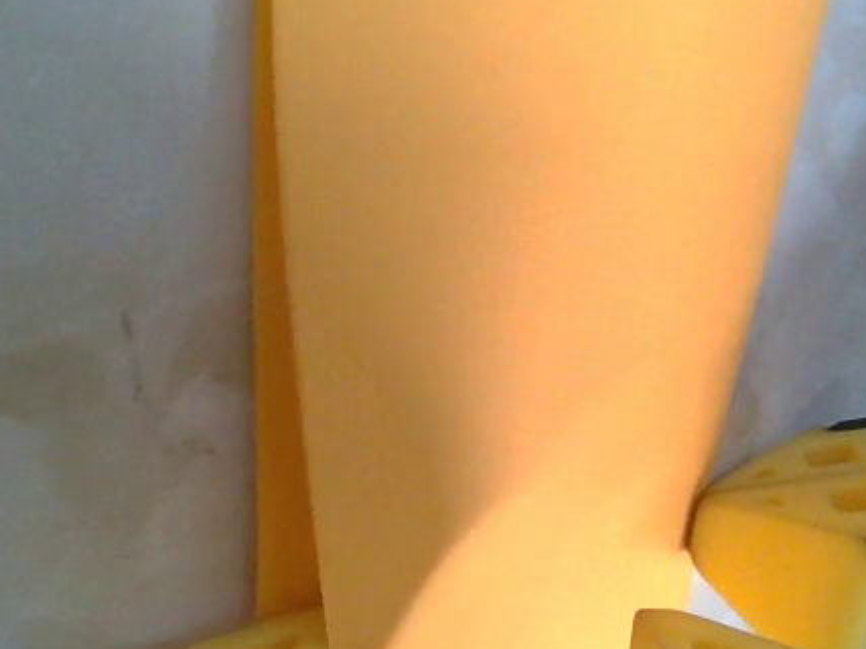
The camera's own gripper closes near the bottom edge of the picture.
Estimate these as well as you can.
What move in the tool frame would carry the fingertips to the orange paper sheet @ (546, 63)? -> Right by 0.6 cm; up by 6.2 cm; forward by 3.0 cm
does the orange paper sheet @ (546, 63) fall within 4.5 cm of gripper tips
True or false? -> False
